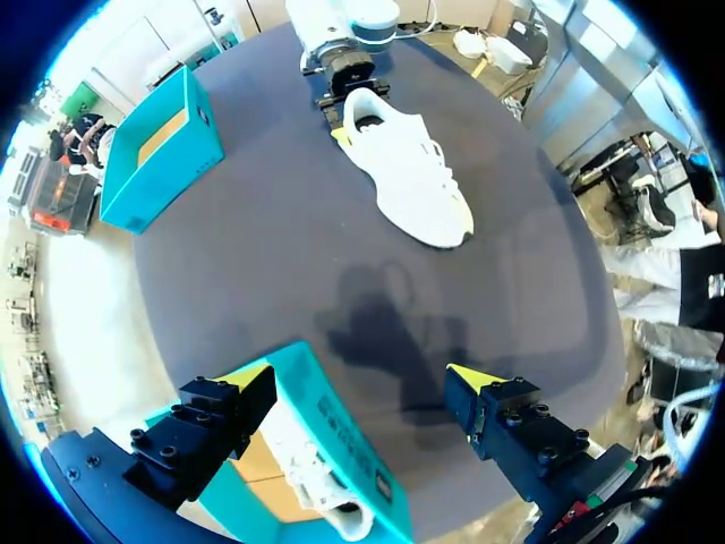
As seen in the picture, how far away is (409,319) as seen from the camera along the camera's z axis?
35.4 cm

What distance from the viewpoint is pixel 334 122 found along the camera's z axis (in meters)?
0.336

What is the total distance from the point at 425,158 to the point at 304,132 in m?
0.260

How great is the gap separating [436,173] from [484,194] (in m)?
0.150

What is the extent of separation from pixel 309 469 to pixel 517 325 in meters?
0.395

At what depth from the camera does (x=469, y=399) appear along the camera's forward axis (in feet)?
0.275

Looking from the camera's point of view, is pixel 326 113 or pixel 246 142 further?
pixel 246 142

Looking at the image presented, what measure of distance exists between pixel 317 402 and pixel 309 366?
6.0cm

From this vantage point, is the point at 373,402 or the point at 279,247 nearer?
the point at 373,402

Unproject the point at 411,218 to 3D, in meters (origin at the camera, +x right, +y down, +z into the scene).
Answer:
(0.072, -0.084, 0.327)

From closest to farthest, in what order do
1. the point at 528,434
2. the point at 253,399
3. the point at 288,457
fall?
the point at 528,434, the point at 253,399, the point at 288,457

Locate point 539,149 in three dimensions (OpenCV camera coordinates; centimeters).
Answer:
(41.7, -29.9, 38.0)

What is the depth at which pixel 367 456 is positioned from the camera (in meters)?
0.289

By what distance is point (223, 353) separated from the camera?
0.358m

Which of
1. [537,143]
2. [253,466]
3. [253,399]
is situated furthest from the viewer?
[537,143]

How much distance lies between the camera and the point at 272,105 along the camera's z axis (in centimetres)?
41.7

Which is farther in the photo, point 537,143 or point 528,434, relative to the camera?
point 537,143

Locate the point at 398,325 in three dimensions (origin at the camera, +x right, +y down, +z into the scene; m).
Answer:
(0.056, 0.073, 0.353)

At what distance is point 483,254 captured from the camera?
0.360 m

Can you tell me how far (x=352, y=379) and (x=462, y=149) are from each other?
45.6 cm

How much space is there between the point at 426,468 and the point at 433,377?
0.617 ft

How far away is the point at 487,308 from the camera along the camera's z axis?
1.146ft

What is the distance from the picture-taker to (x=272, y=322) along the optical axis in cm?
36.1
